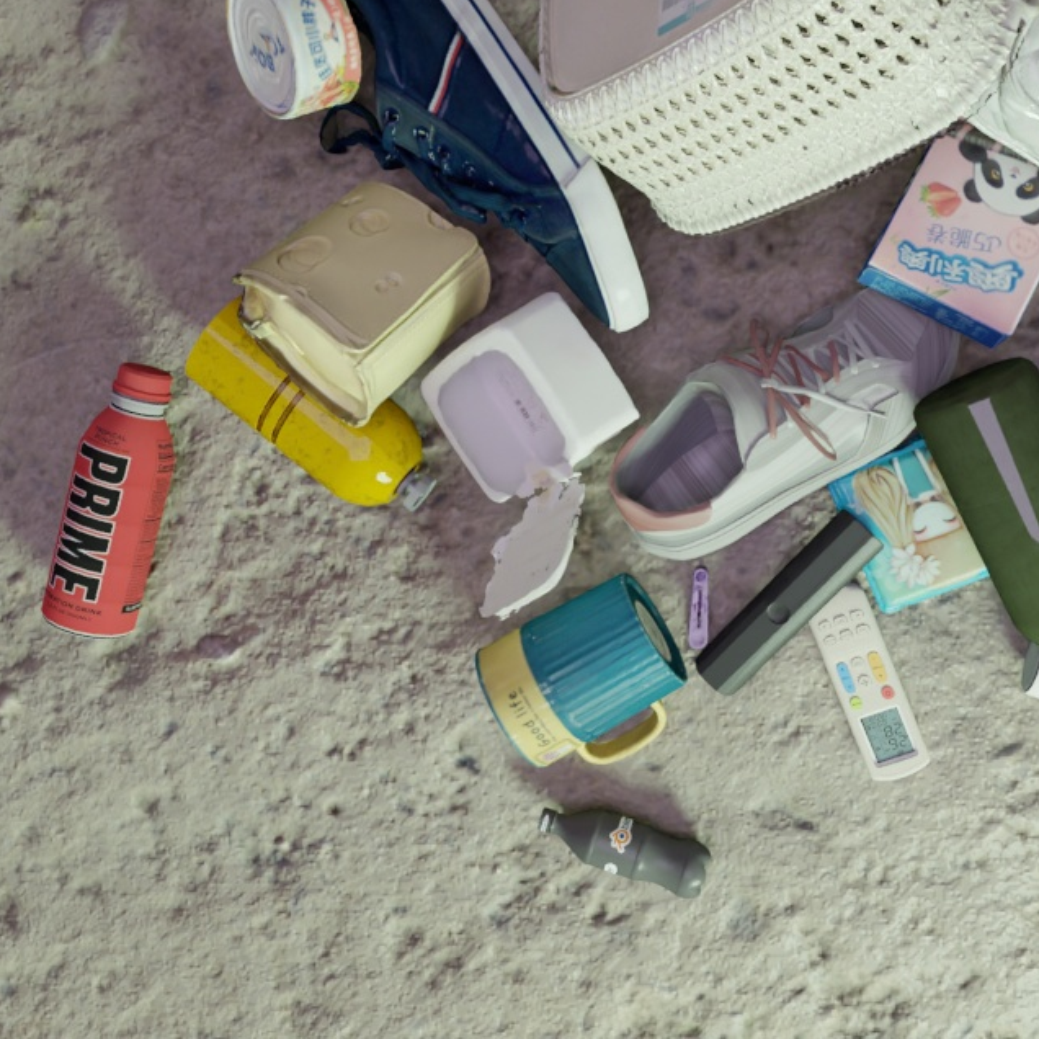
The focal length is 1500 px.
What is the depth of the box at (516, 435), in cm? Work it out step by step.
Edges: (485, 327), (556, 585)
Real span ≈ 15.8 cm
Span in the image = √((556 − 485)² + (585 − 327)²) = 268 px
Depth = focal length × real span ÷ span in the image = 1500 × 15.8 ÷ 268 = 88.4 cm
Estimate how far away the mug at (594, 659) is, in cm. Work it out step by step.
Edges: (500, 727), (674, 638)
Real span ≈ 12.1 cm
Span in the image = √((674 − 500)² + (727 − 638)²) = 195 px
Depth = focal length × real span ÷ span in the image = 1500 × 12.1 ÷ 195 = 93.1 cm
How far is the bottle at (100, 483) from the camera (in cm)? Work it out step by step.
Edges: (145, 364), (82, 634)
Real span ≈ 18.1 cm
Span in the image = √((145 − 82)² + (634 − 364)²) = 277 px
Depth = focal length × real span ÷ span in the image = 1500 × 18.1 ÷ 277 = 98.0 cm
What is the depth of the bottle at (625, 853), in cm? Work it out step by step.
Edges: (540, 816), (707, 874)
Real span ≈ 11.2 cm
Span in the image = √((707 − 540)² + (874 − 816)²) = 177 px
Depth = focal length × real span ÷ span in the image = 1500 × 11.2 ÷ 177 = 94.9 cm
